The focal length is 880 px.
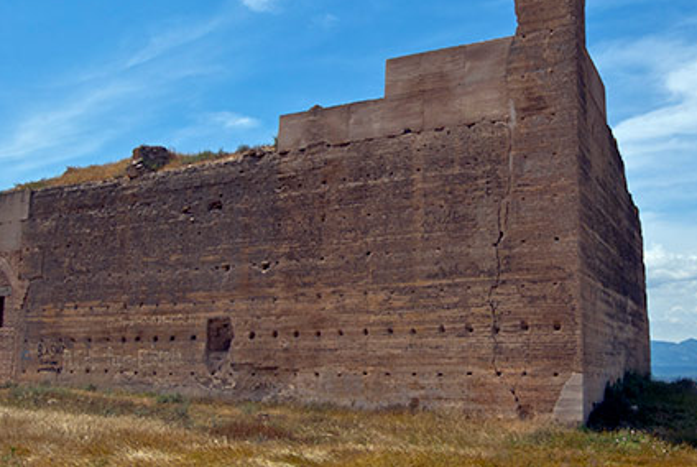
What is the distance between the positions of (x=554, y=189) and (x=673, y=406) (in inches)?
227

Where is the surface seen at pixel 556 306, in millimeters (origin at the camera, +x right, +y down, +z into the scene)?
(3495, 1230, 14592)

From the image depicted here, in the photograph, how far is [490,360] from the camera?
1513 cm

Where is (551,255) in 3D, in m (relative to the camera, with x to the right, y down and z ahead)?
(3.46, 0.38, 14.78)

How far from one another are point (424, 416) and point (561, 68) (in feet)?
21.4

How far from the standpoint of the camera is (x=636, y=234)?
22161 millimetres

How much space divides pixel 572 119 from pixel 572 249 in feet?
7.53

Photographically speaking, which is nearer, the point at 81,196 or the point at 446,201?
the point at 446,201

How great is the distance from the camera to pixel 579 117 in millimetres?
15160

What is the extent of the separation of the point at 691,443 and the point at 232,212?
10.3 m

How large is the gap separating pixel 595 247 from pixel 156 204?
10.1 meters

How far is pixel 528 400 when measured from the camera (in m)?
14.6

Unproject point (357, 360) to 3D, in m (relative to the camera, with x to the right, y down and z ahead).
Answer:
(0.20, 2.38, 16.77)

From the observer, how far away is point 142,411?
16.1 metres

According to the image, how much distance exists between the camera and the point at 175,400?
60.6 feet

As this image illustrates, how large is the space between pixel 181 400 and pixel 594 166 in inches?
373

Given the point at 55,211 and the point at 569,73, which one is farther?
the point at 55,211

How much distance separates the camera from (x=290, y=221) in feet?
59.9

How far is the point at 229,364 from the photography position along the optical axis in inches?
738

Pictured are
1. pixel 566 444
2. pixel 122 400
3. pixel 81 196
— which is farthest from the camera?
pixel 81 196

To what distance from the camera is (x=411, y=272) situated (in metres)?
16.3

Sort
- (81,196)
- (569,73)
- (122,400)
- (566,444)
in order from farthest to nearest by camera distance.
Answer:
(81,196) > (122,400) > (569,73) > (566,444)
